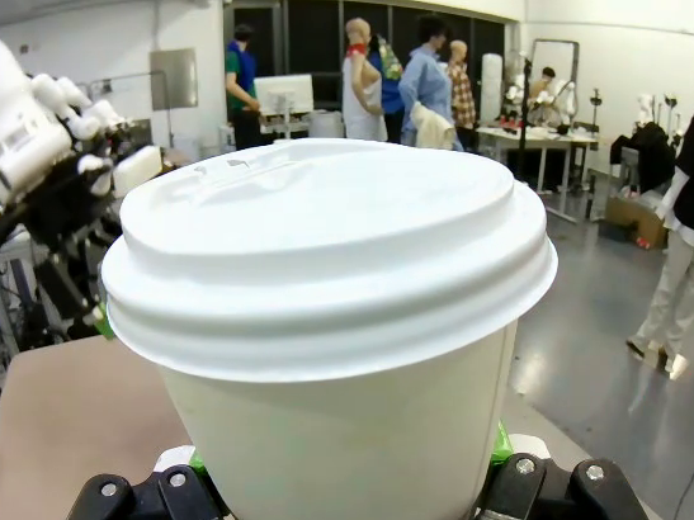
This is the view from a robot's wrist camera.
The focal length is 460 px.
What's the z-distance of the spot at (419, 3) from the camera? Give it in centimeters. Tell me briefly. The spot at (419, 3) is at a depth of 614.1cm.
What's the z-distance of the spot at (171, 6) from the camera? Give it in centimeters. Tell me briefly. The spot at (171, 6) is at a depth of 509.5cm.
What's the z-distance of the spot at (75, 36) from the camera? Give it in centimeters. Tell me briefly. The spot at (75, 36) is at a depth of 469.5cm.
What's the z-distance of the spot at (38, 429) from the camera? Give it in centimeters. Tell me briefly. The spot at (38, 429) is at a depth of 55.8cm.
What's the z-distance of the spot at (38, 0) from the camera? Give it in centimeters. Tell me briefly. The spot at (38, 0) is at a depth of 397.9cm.
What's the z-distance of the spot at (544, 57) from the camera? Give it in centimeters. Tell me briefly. The spot at (544, 57) is at a depth of 657.4cm.
